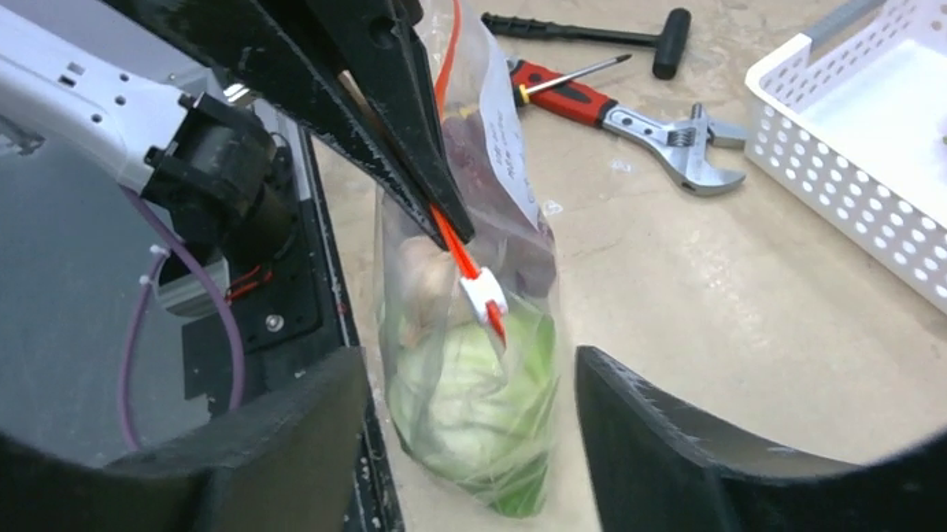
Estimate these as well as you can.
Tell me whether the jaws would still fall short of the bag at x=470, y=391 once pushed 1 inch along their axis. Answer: Yes.
